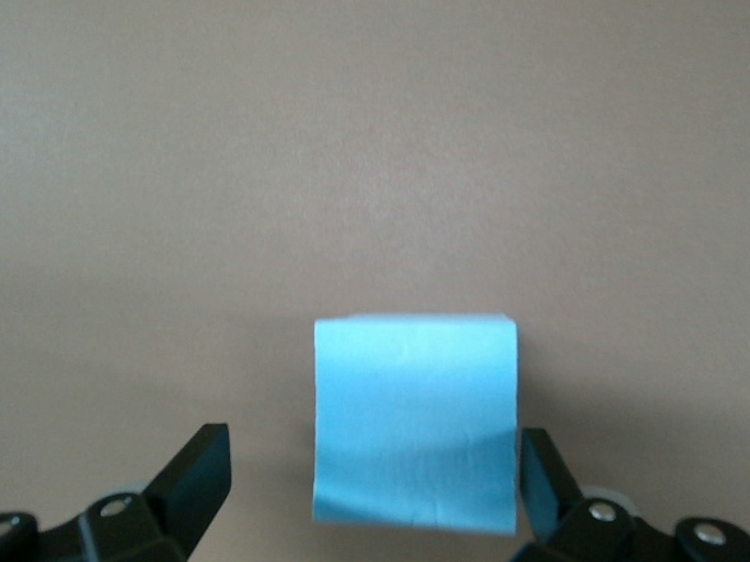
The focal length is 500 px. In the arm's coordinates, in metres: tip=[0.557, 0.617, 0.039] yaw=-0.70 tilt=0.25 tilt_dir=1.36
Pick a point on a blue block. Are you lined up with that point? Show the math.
Blue block: at (415, 415)
Going straight down, the gripper lands at: (379, 437)
Gap right in the picture: about 0.014 m
Gap up in the picture: about 0.010 m
Picture right, in the arm's axes = (cos(yaw), sin(yaw)) = (cos(-0.70), sin(-0.70)) = (0.765, -0.644)
Picture up, in the arm's axes = (-sin(yaw), cos(yaw)) = (0.644, 0.765)
Move = gap right * picture right + gap up * picture up = 0.014 * (0.765, -0.644) + 0.010 * (0.644, 0.765) = (0.017, -0.001) m
New position = tip + move = (0.557, 0.617) + (0.017, -0.001) = (0.574, 0.616) m
Distance to move = sqrt(0.017^2 + (-0.001)^2) = 0.017 m
Lined up (within 0.02 m)? 0.017 < 0.02, so yes
